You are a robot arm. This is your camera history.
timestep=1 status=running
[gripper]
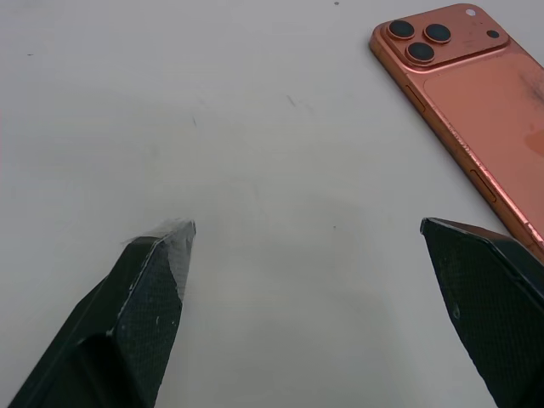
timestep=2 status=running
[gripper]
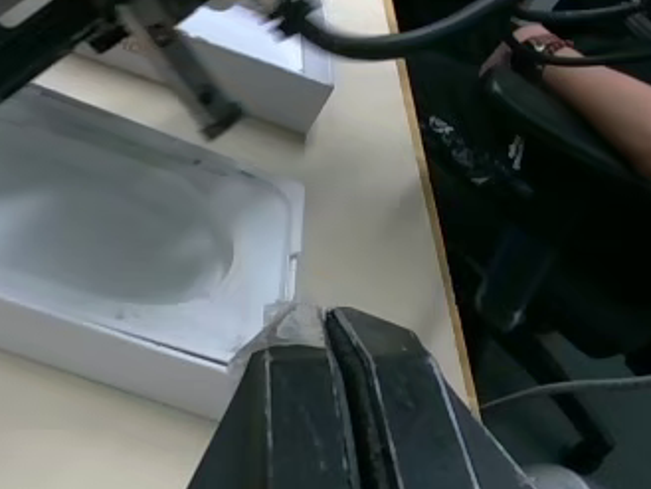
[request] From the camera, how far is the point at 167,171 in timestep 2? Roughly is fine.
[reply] 11 inches
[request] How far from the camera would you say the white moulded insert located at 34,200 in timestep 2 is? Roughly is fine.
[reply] 9 inches
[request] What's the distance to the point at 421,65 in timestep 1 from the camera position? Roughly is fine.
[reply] 6 inches
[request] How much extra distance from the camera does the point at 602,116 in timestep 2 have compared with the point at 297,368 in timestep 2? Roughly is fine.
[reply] 34 inches
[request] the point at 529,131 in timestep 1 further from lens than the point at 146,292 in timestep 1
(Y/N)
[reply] Y
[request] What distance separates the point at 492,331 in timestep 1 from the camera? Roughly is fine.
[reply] 3 inches
